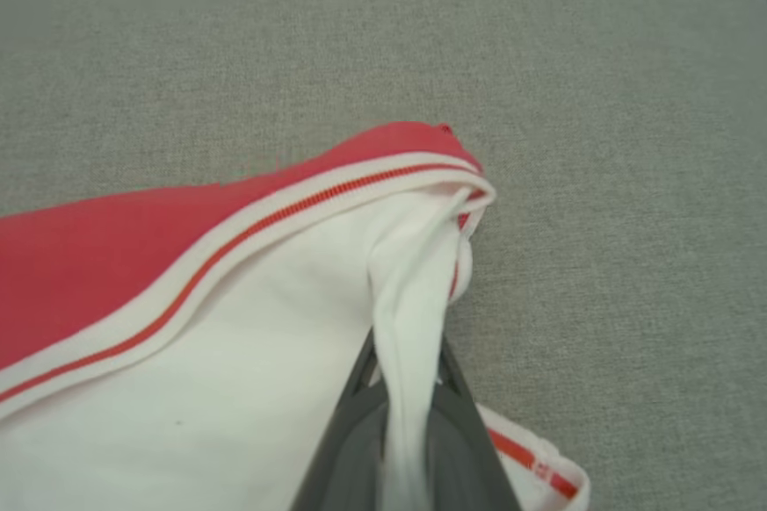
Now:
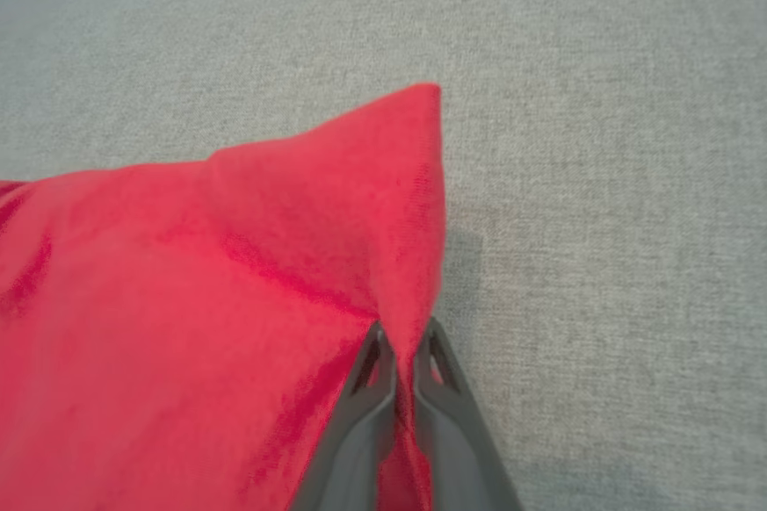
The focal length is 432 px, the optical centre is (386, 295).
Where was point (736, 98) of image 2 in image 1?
[278, 97]
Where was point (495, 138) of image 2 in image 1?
[100, 138]
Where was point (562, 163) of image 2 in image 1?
[149, 153]
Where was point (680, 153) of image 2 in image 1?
[234, 138]
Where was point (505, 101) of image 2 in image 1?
[113, 109]
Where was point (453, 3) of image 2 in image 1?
[85, 34]
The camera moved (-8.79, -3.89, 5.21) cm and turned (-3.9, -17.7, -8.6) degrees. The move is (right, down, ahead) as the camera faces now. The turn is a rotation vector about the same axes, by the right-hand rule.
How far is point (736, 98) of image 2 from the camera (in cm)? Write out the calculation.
In image 1: (278, 97)
Lens distortion: too large to triangulate
Depth by eye ≈ 13.5 cm
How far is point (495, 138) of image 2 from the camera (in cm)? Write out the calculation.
In image 1: (100, 138)
Lens distortion: small
Corrected for the turn = (100, 138) rotated by (3.9, 17.7, 8.6) degrees = (283, 99)
Shift in x = 283 − 495 = -212 px
Pixels from centre = 283 − 386 = -103 px
Depth = (focal length × move right − pixels from centre × move ahead) ÷ shift = (432 × (-8.79) − (-103) × 5.21) ÷ (-212) = (-3797.28 − (-536.63)) ÷ (-212) = -3260.65 ÷ (-212) = 15.4 cm
